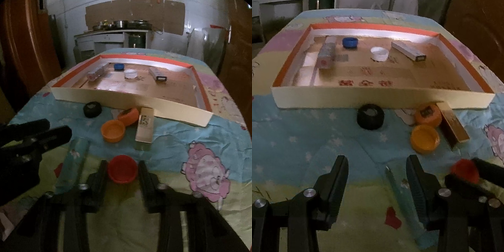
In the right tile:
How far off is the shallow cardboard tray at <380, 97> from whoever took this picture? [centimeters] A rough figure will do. Somewhere near 19 centimeters.
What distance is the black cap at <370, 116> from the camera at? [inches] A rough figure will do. Somewhere near 7 inches.
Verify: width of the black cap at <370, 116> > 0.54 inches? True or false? True
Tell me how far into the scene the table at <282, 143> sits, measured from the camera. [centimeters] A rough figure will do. About 15 centimeters.
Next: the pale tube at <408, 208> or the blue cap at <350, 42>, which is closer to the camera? Looks like the pale tube.
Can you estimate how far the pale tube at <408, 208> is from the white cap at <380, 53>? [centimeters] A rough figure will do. My estimate is 23 centimeters.
